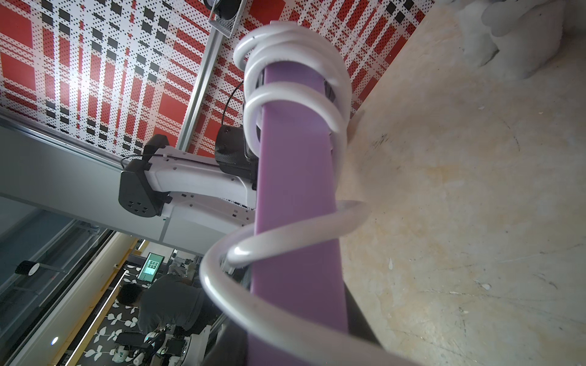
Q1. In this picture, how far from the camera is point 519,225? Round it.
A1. 21 centimeters

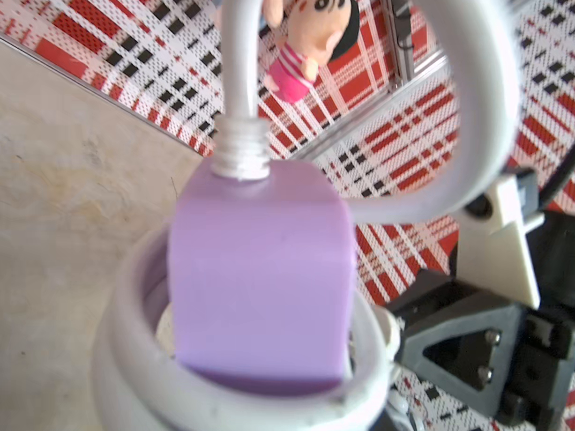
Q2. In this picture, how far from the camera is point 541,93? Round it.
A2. 71 centimeters

